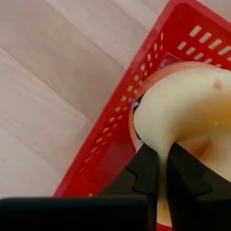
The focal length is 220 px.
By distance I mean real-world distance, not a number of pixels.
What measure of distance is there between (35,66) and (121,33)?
0.068m

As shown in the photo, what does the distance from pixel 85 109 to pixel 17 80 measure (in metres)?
0.054

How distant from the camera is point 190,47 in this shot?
0.141m

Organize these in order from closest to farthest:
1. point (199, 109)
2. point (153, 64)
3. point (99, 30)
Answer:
point (199, 109), point (153, 64), point (99, 30)

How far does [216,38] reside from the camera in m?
0.119

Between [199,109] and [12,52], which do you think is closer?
[199,109]

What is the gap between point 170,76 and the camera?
97 millimetres

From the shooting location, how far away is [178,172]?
73mm

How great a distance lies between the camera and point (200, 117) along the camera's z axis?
95 millimetres

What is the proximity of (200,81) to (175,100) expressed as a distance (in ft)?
0.043

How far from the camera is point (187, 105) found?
0.305ft

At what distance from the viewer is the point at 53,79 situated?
0.568 ft

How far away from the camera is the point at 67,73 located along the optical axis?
172 mm

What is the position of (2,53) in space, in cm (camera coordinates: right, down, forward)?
(-8.2, -4.6, 17.3)

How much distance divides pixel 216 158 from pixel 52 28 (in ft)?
0.465

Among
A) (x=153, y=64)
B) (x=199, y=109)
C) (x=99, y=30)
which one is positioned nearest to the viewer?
(x=199, y=109)

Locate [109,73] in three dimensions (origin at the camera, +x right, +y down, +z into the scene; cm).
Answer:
(-0.4, -3.1, 16.9)

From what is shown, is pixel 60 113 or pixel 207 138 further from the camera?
pixel 60 113

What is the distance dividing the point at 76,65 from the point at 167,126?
100 mm

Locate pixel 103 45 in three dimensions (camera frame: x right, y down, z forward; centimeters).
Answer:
(-0.8, -5.1, 16.7)

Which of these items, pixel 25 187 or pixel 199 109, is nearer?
pixel 199 109

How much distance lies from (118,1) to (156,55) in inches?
2.16

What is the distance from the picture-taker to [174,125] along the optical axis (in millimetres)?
95
